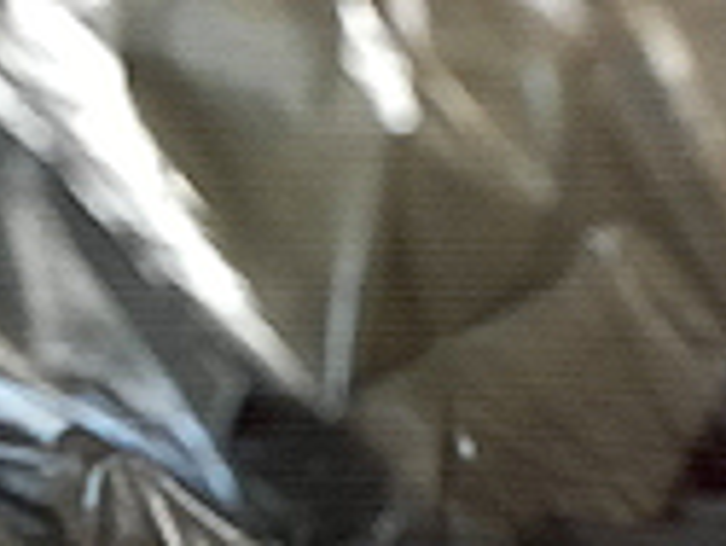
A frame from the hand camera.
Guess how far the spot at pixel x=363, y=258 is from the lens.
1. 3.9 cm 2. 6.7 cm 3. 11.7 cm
3. 11.7 cm

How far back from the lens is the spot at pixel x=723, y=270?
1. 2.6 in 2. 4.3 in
2. 4.3 in

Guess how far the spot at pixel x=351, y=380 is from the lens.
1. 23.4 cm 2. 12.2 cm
2. 12.2 cm

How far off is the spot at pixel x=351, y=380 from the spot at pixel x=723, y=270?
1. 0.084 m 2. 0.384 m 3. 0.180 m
1. 0.084 m

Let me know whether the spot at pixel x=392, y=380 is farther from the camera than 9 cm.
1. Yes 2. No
1. Yes

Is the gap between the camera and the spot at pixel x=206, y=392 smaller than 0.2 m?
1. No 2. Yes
2. Yes

